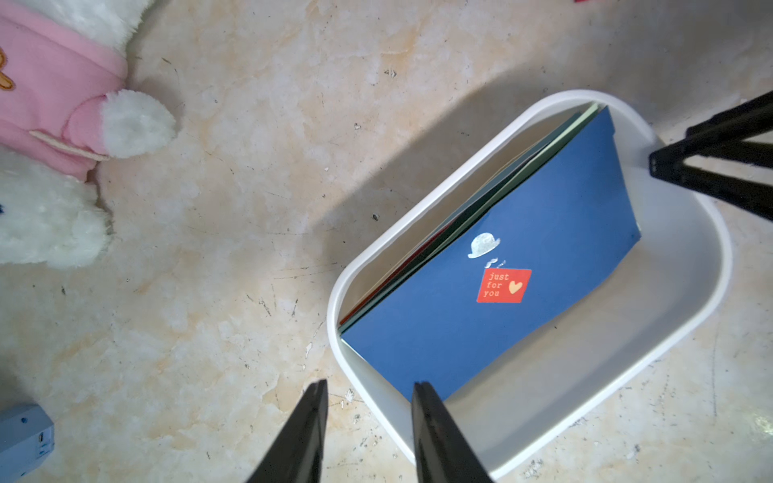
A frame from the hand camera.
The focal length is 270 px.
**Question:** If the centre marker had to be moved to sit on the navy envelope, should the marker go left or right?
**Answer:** right

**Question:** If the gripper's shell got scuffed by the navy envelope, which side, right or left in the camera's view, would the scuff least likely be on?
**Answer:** left

